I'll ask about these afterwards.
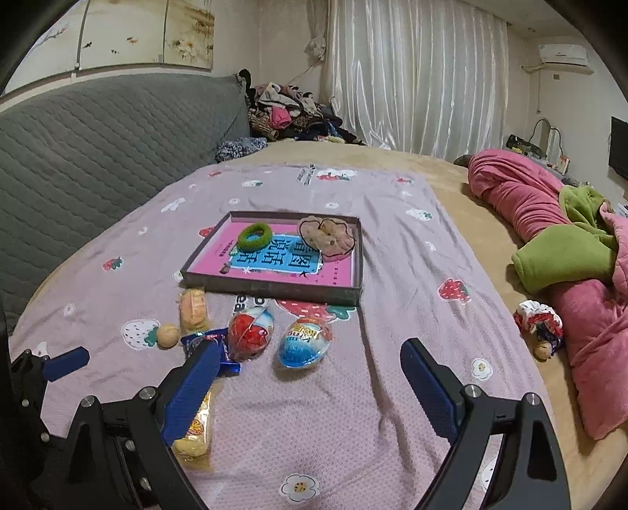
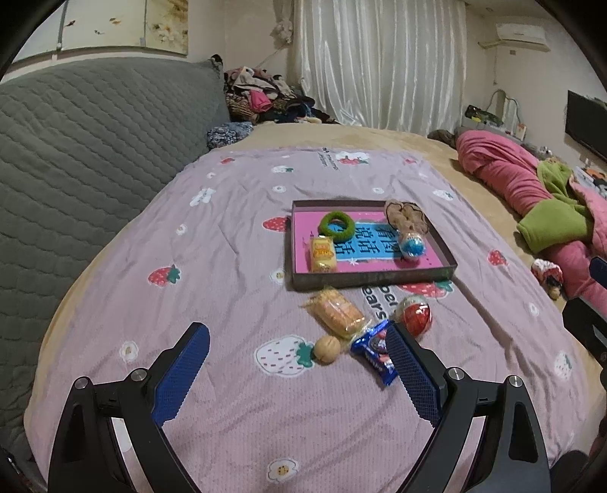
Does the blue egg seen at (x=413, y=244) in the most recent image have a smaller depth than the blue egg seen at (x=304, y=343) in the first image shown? no
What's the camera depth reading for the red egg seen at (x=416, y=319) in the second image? approx. 0.266m
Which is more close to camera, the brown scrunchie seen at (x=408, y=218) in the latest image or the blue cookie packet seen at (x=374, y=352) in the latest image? the blue cookie packet
